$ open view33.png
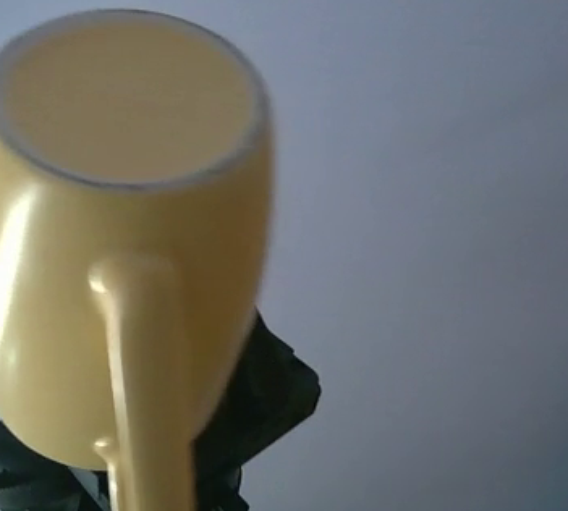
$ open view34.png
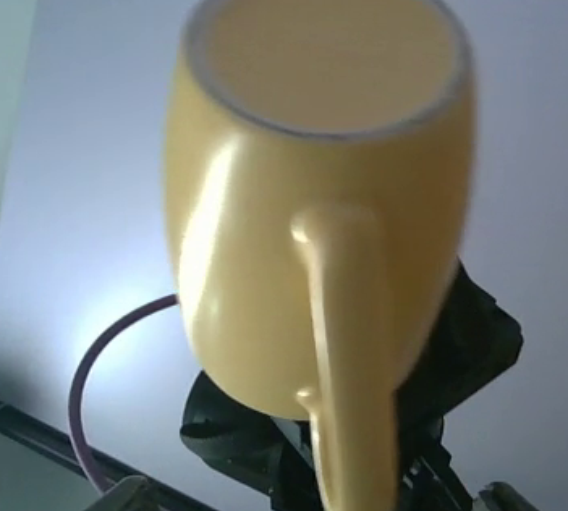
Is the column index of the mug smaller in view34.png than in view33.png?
no
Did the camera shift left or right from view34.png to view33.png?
right
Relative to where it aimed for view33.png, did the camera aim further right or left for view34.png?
left
